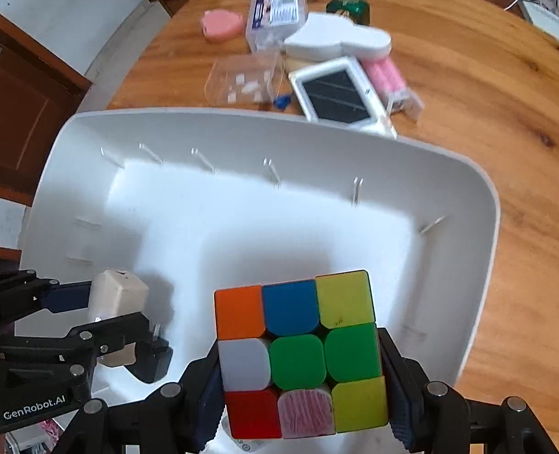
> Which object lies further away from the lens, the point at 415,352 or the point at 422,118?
point at 422,118
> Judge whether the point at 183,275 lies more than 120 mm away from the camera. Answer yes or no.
Yes
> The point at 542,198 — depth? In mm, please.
159
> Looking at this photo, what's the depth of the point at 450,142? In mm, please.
188
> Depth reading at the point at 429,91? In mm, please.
201
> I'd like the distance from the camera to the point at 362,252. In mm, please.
186
